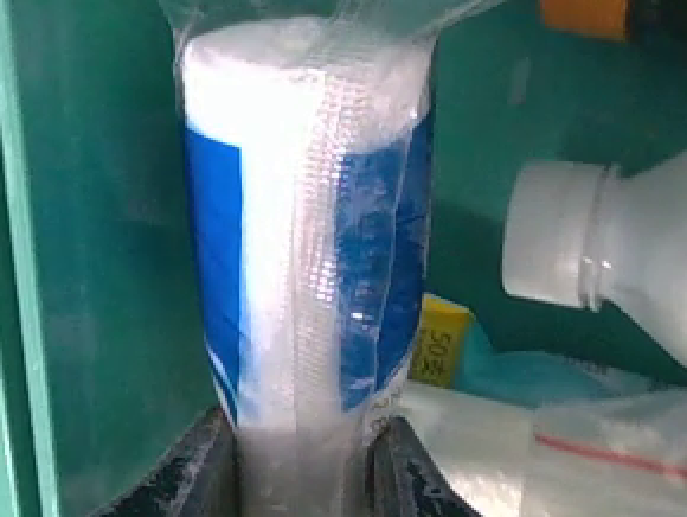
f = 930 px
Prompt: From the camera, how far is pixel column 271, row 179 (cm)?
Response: Around 10.7 cm.

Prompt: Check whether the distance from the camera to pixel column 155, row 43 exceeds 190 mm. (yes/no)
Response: No.

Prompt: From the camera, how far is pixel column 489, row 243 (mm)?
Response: Around 221 mm.

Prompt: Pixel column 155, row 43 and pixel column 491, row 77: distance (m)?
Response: Around 0.098 m.

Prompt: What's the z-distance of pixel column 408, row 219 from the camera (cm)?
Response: Around 11.6 cm.

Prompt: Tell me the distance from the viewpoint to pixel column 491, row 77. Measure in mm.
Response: Around 208 mm.

